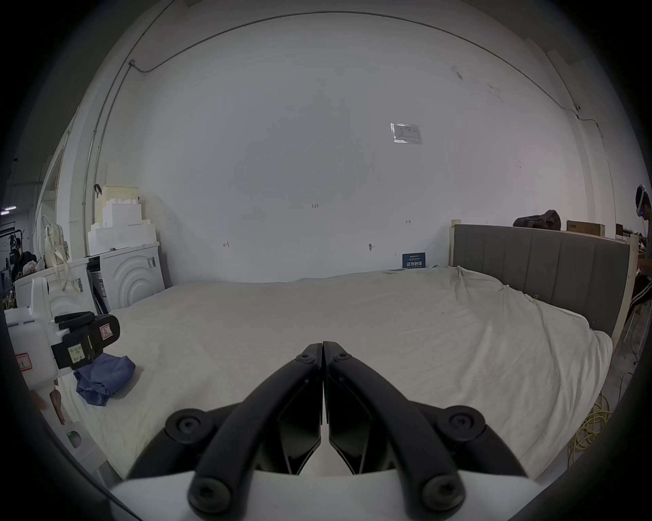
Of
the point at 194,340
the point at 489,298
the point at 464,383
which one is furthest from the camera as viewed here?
the point at 489,298

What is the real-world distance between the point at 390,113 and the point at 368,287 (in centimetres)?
119.3

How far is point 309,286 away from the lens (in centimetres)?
103.2

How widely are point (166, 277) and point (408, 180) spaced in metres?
2.02

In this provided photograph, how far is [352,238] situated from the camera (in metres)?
1.21

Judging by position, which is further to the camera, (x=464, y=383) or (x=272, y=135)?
(x=272, y=135)

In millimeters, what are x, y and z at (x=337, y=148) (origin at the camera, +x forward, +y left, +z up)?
(1107, -69, 723)

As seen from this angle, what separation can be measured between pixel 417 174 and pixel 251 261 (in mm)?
1267

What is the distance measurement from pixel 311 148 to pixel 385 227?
70.0 centimetres

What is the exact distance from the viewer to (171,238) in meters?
1.22

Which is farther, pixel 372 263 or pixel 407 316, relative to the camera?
pixel 372 263

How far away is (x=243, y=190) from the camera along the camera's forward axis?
3.800ft

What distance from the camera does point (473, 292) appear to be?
26.23 inches

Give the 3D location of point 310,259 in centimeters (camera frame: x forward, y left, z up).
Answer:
(123.2, 10.3, 1.0)

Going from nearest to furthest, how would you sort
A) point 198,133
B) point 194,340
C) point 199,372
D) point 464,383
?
point 464,383 < point 199,372 < point 194,340 < point 198,133

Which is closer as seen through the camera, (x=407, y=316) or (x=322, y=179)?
(x=407, y=316)

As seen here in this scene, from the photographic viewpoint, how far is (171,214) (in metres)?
1.18

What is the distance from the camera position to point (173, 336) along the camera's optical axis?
0.50m

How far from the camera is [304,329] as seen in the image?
587 millimetres

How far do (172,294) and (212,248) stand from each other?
442 mm

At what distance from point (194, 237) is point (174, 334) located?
0.94 meters

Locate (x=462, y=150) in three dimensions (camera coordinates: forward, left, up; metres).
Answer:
(1.074, -1.041, 0.841)

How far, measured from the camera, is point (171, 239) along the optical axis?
1218 millimetres
